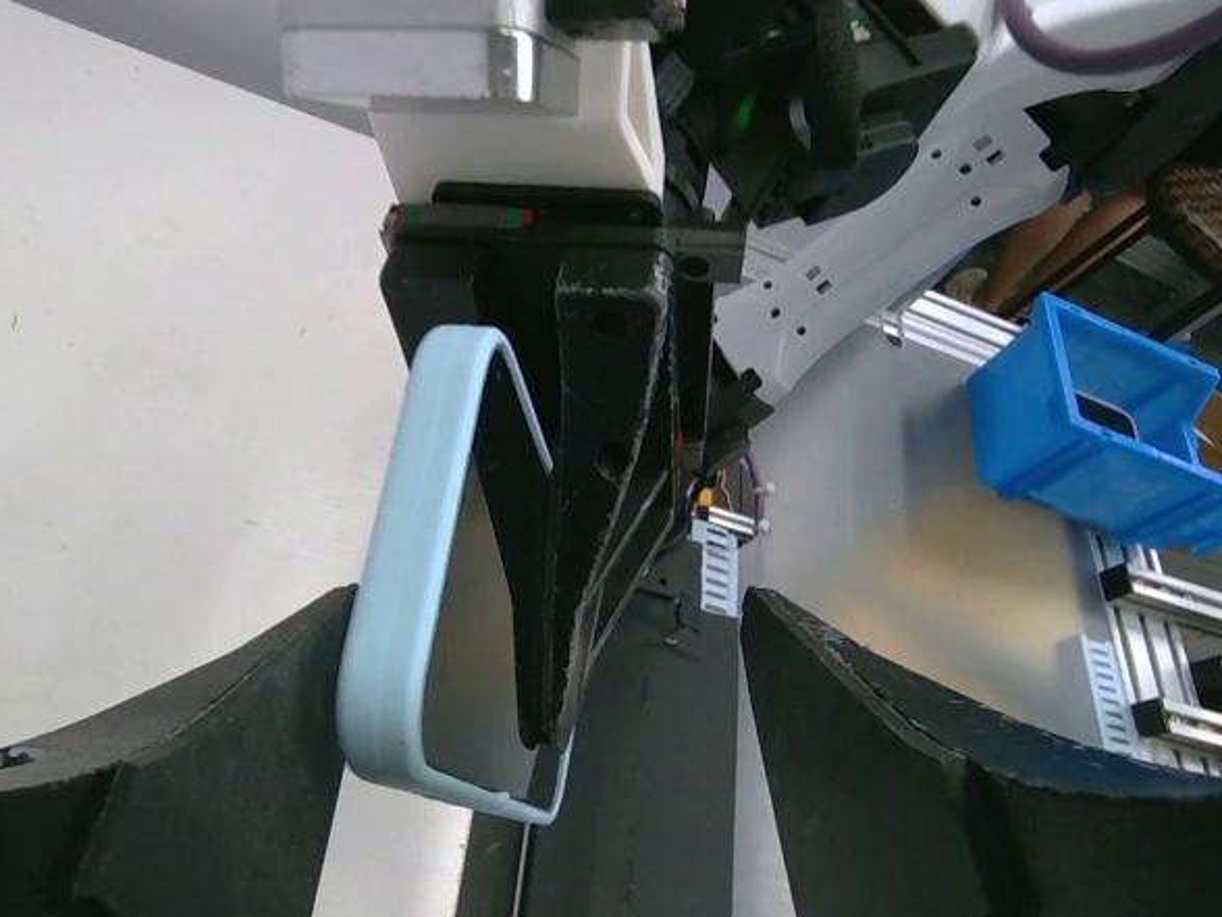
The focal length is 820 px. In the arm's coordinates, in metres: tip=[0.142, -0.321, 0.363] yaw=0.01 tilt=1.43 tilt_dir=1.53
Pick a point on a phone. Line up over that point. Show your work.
Phone: pixel (424, 687)
Going straight down, the gripper lands at: (335, 859)
Error right in the picture ≈ -0.026 m (measured parallel to the ground, though from here the point appears right of the landing spot)
Error up in the picture ≈ -0.025 m (measured parallel to the ground, though from here the point appears above the landing spot)
Picture right, in the arm's axes = (cos(yaw), sin(yaw)) = (cos(0.01), sin(0.01)) = (1.000, 0.010)
Picture up, in the arm's axes = (-sin(yaw), cos(yaw)) = (-0.010, 1.000)
Move = error right × picture right + error up × picture up = -0.026 × (1.000, 0.010) + (-0.025) × (-0.010, 1.000) = (-0.026, -0.025) m
Target = tip + move = (0.142, -0.321) + (-0.026, -0.025) = (0.116, -0.346) m
Length of the move = √((-0.026)² + (-0.025)²) = 0.036 m
Lined up before moving (within 0.02 m)? 0.036 ≥ 0.02, so no
